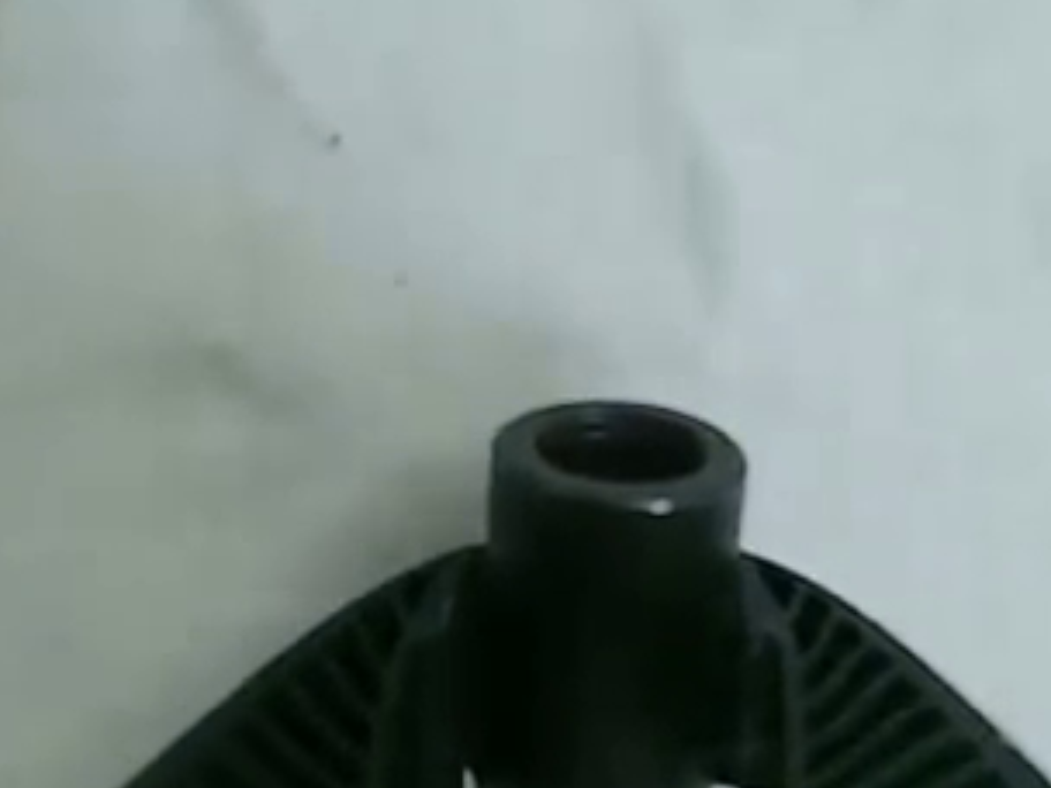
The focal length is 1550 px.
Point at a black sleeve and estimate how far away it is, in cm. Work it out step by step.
Position in the image: (606, 737)
Edge pixels: (467, 655), (747, 671)
Size in the image = sqrt((747 - 467)^2 + (671 - 655)^2) = 280 px
Actual size: about 2.3 cm
Distance from the camera = focal length * actual size / size in the image = 1550 * 2.3 / 280 = 12.7 cm
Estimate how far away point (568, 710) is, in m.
0.122
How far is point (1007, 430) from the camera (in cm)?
14.2
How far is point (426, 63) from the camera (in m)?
0.131
